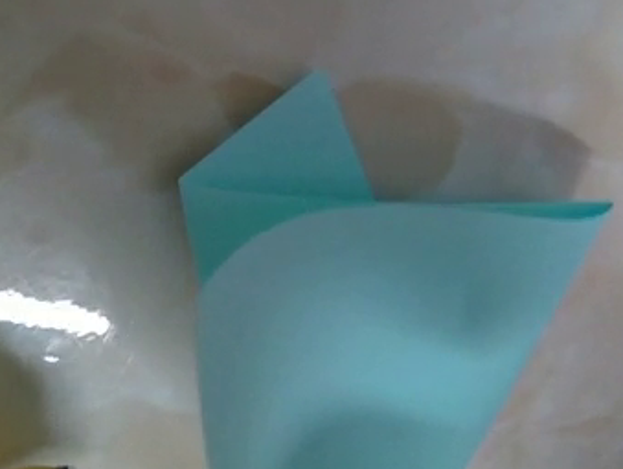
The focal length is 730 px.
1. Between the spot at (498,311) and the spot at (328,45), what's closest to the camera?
the spot at (328,45)
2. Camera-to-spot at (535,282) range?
117mm
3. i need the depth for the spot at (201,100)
83mm
